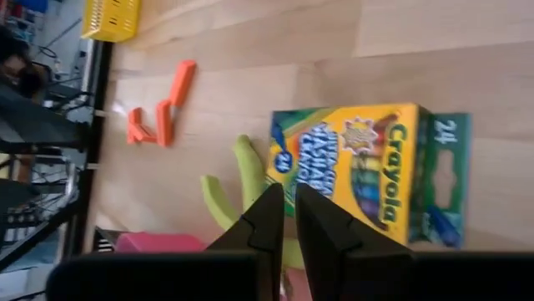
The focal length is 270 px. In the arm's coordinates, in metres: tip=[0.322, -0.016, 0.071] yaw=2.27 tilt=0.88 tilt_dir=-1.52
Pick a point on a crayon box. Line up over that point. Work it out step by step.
Crayon box: pixel (355, 170)
Going straight down, the gripper lands at: (359, 191)
Offset right in the image ≈ -0.002 m
Offset up in the image ≈ 0.011 m
Image right, in the arm's axes = (cos(yaw), sin(yaw)) = (cos(2.27), sin(2.27)) = (-0.644, 0.765)
Image up, in the arm's axes = (-sin(yaw), cos(yaw)) = (-0.765, -0.644)
Move = offset right × image right + offset up × image up = -0.002 × (-0.644, 0.765) + 0.011 × (-0.765, -0.644) = (-0.007, -0.009) m
Target = tip + move = (0.322, -0.016) + (-0.007, -0.009) = (0.315, -0.025) m
Distance to move = √((-0.007)² + (-0.009)²) = 0.011 m
Already lined up (within 0.02 m)? 0.011 < 0.02, so yes
